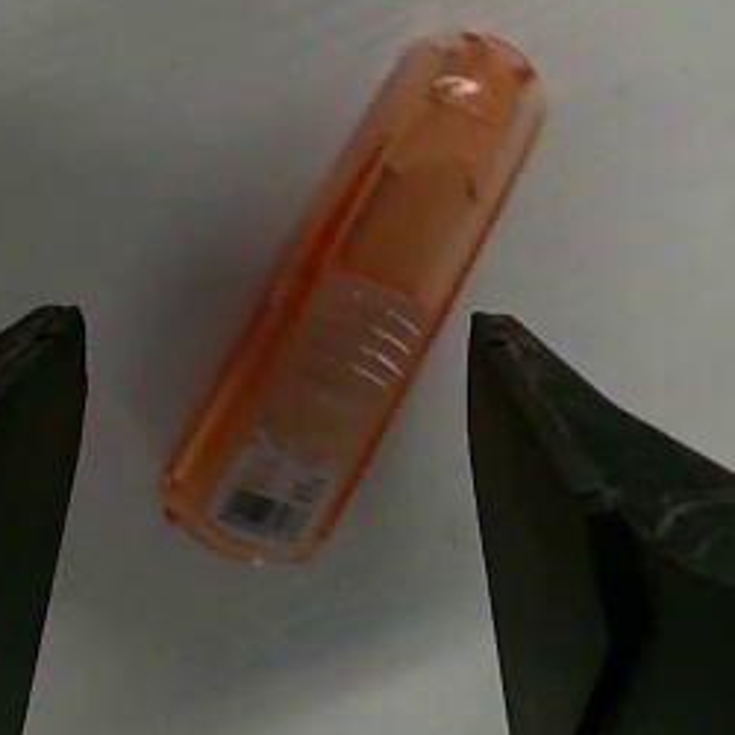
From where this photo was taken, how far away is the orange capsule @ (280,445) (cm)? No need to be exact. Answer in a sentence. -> The estimated depth of the orange capsule @ (280,445) from the camera is 17 centimeters.
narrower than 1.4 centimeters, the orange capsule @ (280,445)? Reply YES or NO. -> NO
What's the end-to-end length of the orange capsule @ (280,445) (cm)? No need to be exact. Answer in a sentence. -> Measured end to end, the orange capsule @ (280,445) is approximately 8 centimeters.
